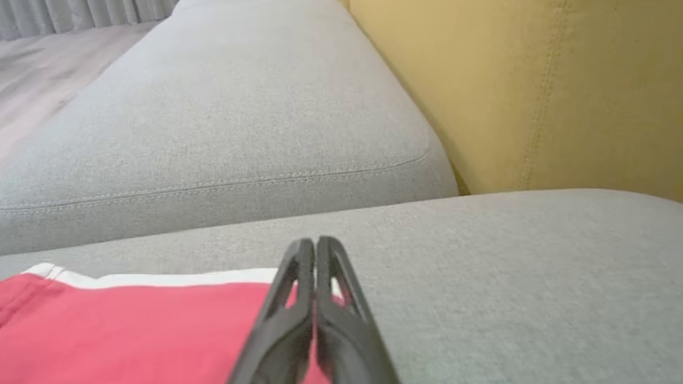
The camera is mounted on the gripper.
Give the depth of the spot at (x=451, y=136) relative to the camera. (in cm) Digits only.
58.7
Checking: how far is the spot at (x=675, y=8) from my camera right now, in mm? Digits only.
385
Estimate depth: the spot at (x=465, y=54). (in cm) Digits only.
54.4
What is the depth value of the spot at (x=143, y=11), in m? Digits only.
3.141
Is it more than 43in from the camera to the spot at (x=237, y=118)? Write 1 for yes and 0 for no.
0
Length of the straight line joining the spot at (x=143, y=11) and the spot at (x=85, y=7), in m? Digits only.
0.400
